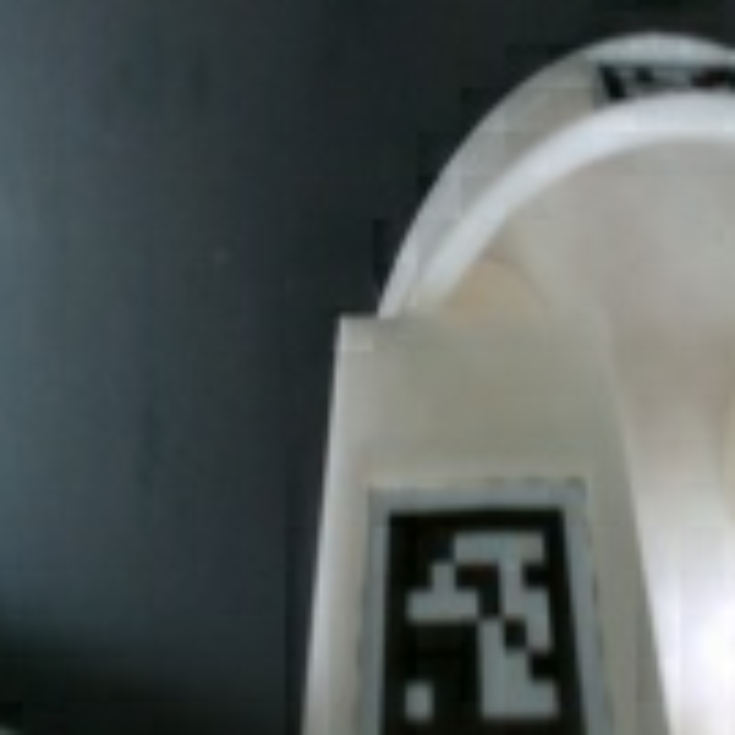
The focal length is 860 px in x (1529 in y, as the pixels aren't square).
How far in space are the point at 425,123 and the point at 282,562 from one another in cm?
5.4

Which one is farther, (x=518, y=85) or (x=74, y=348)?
(x=74, y=348)

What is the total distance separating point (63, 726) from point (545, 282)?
0.365ft

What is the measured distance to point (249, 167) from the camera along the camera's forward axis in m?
0.150

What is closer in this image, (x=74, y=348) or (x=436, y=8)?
(x=436, y=8)

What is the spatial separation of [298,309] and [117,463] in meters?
0.040

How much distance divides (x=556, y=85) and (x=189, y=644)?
9.2 cm

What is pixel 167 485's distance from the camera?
0.164 meters

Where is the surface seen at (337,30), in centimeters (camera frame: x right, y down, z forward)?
(-0.5, -3.1, 14.3)

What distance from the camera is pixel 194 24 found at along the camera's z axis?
0.481 feet

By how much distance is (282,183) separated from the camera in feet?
0.490

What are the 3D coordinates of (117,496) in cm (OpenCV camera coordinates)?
(-4.7, 1.4, 16.6)

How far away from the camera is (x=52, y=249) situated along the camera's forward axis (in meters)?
0.159

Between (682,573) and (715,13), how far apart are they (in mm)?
53

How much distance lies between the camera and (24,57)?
15.2 centimetres

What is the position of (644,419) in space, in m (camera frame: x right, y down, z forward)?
(0.047, 0.005, 0.144)

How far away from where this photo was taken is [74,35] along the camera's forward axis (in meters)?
0.150

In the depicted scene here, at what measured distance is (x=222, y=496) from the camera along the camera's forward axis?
6.42 inches

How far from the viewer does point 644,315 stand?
14.0cm

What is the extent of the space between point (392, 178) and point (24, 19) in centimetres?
6.3

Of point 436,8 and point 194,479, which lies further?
point 194,479
